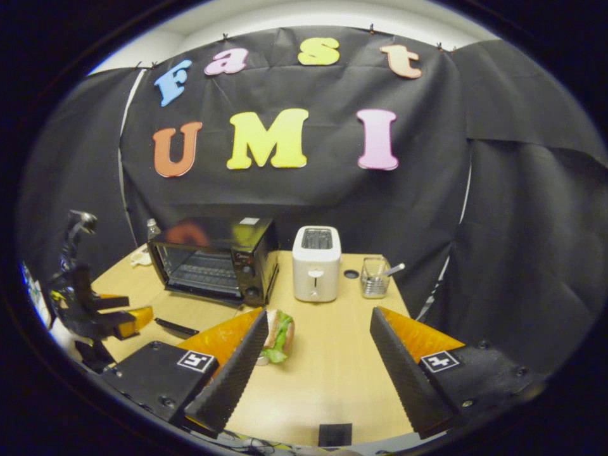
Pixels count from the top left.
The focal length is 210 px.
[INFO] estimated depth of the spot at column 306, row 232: 59 centimeters
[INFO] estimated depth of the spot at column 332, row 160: 77 centimeters
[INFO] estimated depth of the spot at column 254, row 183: 84 centimeters
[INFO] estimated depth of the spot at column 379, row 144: 71 centimeters
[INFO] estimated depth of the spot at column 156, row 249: 46 centimeters
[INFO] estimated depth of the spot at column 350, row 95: 66 centimeters
